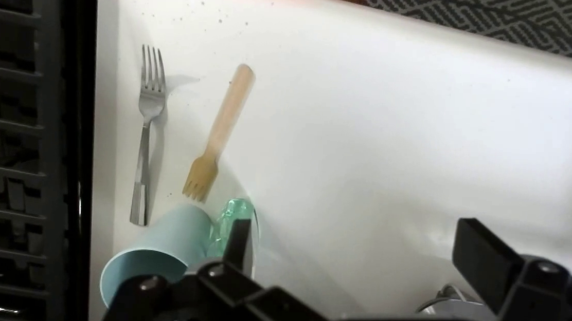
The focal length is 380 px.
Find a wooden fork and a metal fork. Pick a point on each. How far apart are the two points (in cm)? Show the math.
Wooden fork: at (221, 129), depth ≈ 40.5 cm
Metal fork: at (149, 110), depth ≈ 39.3 cm
Gap in the image plane ≈ 7.5 cm
Depth gap = 40.5 - 39.3 = 1.2 cm
Total distance = sqrt(gap in the image plane^2 + depth gap^2) = sqrt(7.5^2 + 1.2^2) = 7.6 cm
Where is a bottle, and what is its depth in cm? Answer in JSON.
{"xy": [236, 209], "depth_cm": 41.3}
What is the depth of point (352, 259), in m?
0.464
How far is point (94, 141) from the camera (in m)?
0.414
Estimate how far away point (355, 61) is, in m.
0.377
